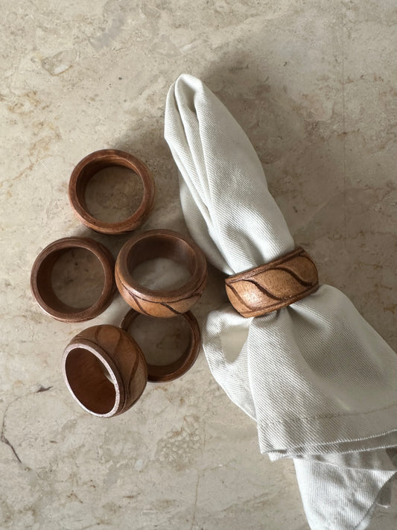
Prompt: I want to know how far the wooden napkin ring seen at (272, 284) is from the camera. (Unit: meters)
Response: 0.325 m or so.

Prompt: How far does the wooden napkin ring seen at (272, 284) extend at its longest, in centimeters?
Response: I'd guess 4.8 cm.

